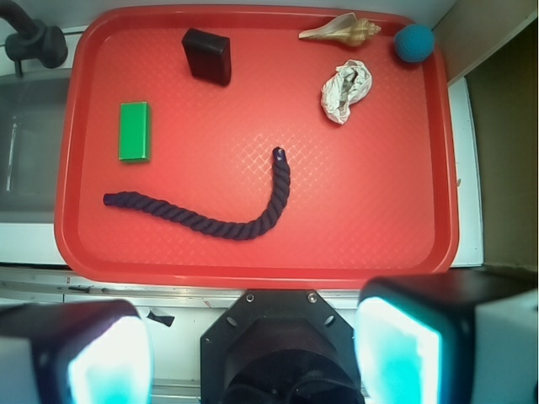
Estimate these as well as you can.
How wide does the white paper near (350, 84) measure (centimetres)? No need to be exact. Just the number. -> 4
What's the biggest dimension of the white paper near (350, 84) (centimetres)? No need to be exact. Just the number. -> 7
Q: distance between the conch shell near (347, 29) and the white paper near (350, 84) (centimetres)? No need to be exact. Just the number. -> 7
